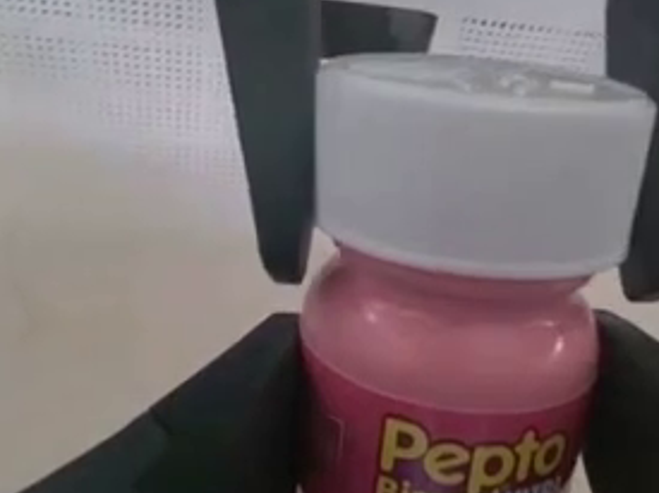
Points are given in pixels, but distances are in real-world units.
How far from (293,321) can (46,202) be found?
269 millimetres

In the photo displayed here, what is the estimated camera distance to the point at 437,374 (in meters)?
0.081

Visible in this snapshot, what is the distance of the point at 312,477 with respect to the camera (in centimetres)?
9.2

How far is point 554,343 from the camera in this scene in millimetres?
84

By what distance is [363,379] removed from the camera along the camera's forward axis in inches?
3.30

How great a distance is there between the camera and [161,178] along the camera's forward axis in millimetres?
355

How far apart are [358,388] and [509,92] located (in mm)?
35

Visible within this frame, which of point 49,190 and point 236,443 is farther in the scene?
point 49,190

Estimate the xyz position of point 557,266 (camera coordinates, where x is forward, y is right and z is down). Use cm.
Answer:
(8.0, 2.4, 0.2)

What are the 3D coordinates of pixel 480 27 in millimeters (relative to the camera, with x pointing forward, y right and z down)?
(308, 61, -88)

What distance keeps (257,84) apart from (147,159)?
26.4 centimetres

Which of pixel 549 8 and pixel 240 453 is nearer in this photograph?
pixel 240 453

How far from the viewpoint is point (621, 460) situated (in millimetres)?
84

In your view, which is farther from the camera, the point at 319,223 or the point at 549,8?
the point at 549,8

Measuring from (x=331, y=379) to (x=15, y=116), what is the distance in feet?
0.908

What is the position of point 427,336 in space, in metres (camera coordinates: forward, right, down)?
(0.082, 0.010, 0.009)

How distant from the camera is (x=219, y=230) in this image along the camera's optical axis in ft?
1.229

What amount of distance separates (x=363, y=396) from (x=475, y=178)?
0.026 metres

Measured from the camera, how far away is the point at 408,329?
8.2 cm

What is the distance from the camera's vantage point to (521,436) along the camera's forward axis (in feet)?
0.271
